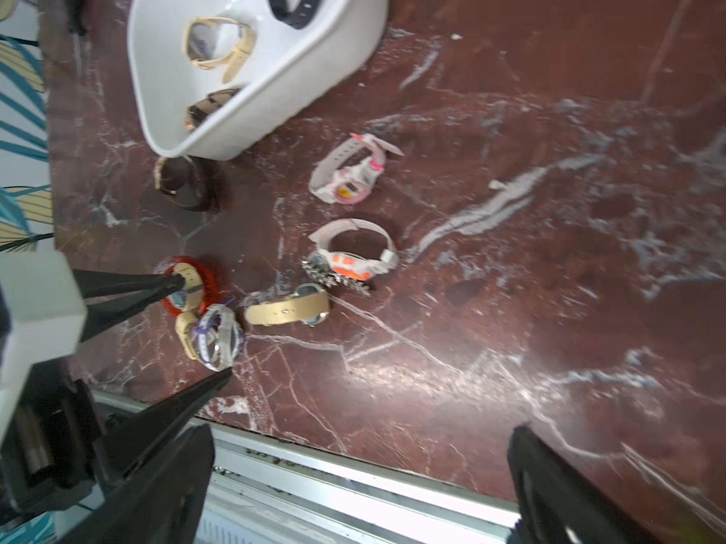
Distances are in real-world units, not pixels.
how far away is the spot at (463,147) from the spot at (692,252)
134 mm
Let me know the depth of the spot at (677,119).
164 mm
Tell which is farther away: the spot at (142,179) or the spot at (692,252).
The spot at (142,179)
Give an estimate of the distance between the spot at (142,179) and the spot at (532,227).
466 mm
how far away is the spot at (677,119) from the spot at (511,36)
101 mm
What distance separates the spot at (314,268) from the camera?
277 mm
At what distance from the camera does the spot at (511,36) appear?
196 mm
